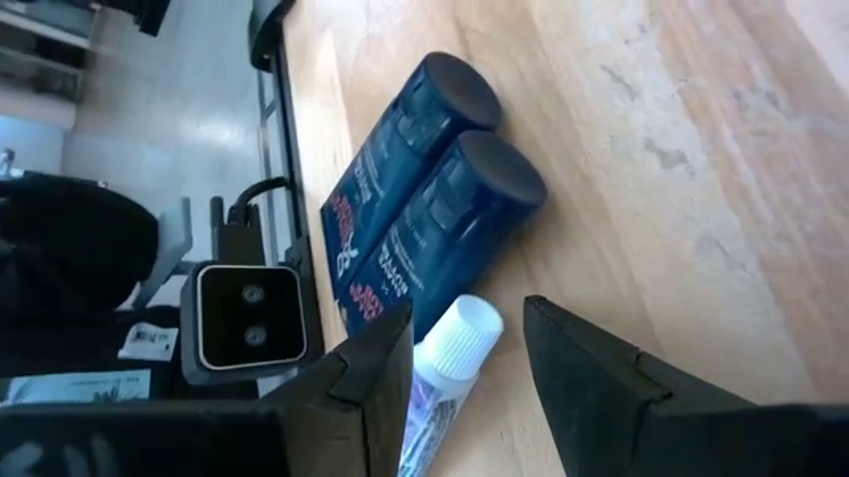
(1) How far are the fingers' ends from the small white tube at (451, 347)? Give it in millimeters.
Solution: Roughly 13 millimeters.
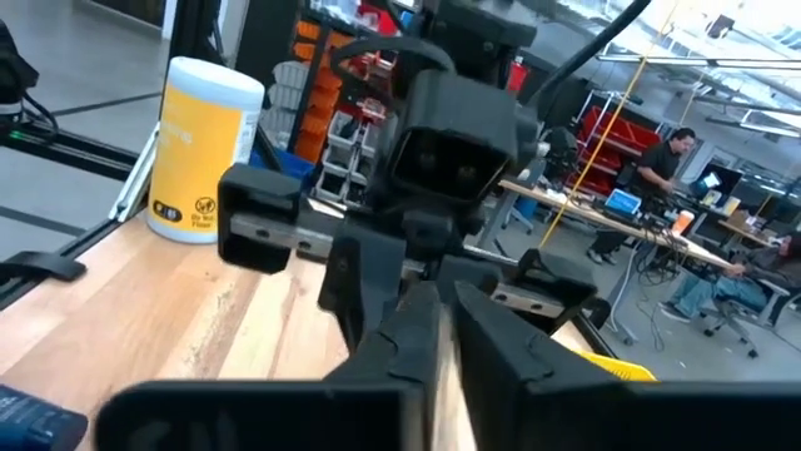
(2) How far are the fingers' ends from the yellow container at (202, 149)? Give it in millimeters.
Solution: Roughly 450 millimeters.
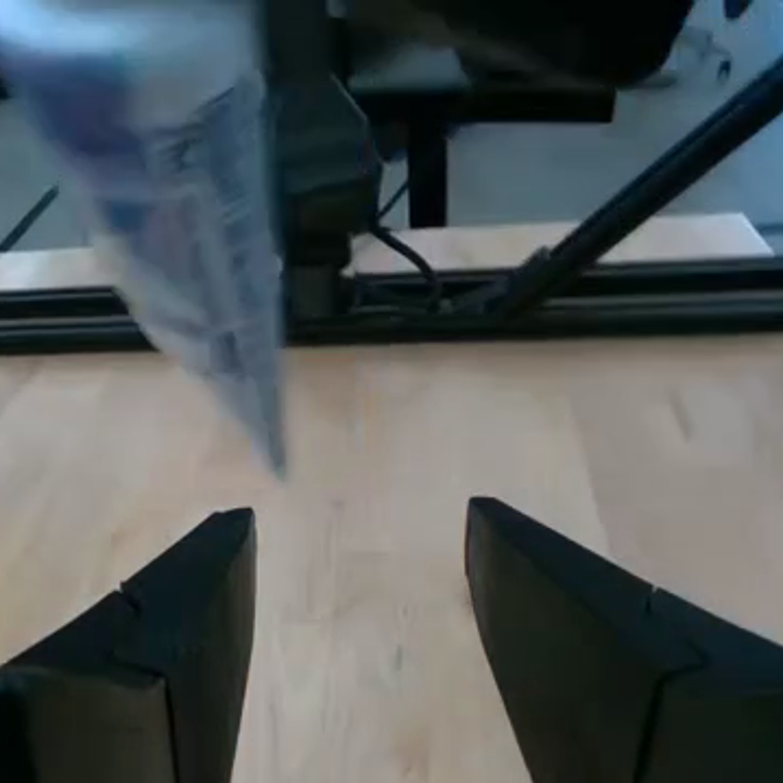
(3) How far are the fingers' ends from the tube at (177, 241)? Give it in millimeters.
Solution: Roughly 58 millimeters.
